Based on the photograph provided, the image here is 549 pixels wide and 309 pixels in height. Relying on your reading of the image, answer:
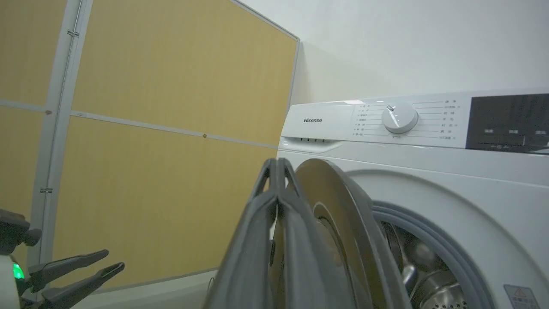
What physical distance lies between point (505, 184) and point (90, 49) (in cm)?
111.6

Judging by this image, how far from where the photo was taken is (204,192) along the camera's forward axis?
103.3cm

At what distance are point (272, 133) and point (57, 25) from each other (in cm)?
96.8

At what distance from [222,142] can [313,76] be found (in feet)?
2.108

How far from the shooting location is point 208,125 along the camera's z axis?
1002mm

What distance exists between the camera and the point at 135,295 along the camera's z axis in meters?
0.879

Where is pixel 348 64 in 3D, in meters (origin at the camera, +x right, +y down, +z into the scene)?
(0.382, -0.445, 1.066)

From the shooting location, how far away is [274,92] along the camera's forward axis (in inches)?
48.09

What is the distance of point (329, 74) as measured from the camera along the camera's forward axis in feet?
3.754

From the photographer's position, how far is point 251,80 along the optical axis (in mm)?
1117

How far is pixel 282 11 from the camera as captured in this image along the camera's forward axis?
4.537 ft

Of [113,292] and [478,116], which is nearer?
[478,116]

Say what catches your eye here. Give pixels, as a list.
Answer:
- door (339, 201)

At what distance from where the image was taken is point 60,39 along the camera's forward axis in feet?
2.093

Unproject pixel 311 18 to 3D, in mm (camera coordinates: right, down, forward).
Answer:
(231, -806, 1257)

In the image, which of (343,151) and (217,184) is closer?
(343,151)

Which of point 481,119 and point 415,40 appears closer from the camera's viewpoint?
point 481,119

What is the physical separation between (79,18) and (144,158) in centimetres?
51.8
